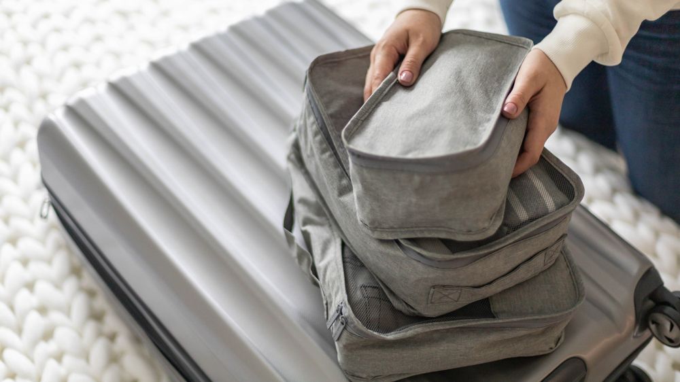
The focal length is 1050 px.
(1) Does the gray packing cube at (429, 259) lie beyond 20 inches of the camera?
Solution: Yes.
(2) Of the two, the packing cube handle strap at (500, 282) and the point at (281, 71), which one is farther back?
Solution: The point at (281, 71).
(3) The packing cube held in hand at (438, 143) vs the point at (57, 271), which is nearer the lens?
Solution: The packing cube held in hand at (438, 143).
